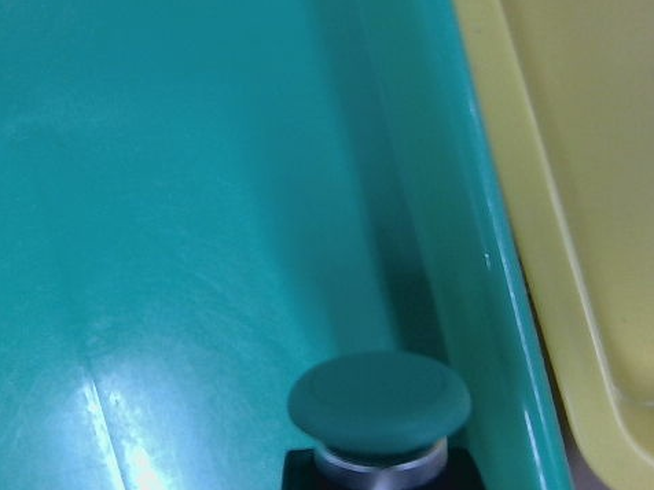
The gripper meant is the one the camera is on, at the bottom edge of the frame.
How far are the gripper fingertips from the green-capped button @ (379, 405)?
Approximately 3.6 centimetres.
